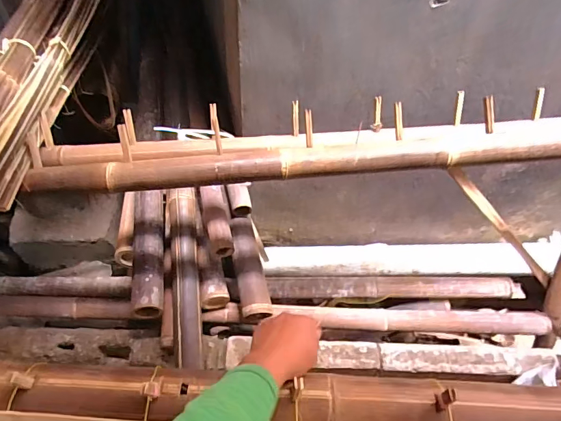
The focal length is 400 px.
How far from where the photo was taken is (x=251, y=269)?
3.757 ft

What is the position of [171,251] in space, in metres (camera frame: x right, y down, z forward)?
(-0.325, 0.123, 1.171)

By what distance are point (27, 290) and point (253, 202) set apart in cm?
79.1

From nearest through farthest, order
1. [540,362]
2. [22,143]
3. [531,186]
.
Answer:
[22,143] < [540,362] < [531,186]

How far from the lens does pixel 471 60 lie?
94.5 cm

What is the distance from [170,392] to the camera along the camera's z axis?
53.4cm

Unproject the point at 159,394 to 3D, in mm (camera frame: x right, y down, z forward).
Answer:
(-162, 246, 528)

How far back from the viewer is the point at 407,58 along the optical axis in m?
0.938

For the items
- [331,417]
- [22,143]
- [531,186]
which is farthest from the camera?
[531,186]

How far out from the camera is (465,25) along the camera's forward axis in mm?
884

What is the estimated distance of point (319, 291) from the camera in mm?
1263

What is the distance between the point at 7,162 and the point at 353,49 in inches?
29.84

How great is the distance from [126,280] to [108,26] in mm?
980

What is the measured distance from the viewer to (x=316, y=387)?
547mm

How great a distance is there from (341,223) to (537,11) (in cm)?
80.9

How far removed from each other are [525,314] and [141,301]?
114.9cm

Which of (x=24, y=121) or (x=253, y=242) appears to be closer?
(x=24, y=121)

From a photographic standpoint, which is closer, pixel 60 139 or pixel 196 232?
pixel 196 232

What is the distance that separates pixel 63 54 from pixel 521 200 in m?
1.424

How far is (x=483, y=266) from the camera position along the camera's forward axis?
4.787ft

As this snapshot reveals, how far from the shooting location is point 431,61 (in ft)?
3.101

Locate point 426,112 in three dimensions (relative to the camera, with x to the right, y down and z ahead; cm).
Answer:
(36.6, -24.8, 106.0)

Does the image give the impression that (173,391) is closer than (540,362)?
Yes
